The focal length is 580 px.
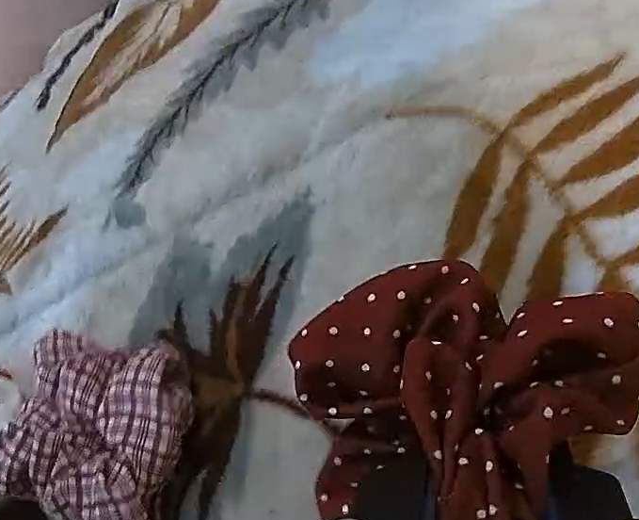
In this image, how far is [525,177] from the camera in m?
0.16

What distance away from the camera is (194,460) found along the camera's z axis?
17.9cm

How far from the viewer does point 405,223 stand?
176 mm

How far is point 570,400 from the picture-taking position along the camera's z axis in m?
0.09

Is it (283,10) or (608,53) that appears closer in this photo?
(608,53)

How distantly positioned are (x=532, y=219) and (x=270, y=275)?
89 mm

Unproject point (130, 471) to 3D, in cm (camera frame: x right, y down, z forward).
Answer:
(-5.9, 6.0, 15.6)

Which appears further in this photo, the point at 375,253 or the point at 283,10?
the point at 283,10

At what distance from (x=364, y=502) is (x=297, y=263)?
0.11m

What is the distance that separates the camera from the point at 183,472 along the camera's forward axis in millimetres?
179

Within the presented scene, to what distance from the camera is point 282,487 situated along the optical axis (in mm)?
156

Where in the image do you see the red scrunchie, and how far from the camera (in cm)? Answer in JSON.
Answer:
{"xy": [472, 376], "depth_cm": 10.4}

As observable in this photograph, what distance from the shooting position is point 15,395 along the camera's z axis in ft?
0.77

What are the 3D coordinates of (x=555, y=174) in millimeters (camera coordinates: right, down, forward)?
(69, -26, 160)

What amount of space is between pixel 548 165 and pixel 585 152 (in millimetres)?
13

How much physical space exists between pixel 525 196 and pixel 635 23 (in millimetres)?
86

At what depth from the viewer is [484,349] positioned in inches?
4.24

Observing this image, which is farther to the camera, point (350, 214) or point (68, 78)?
point (68, 78)
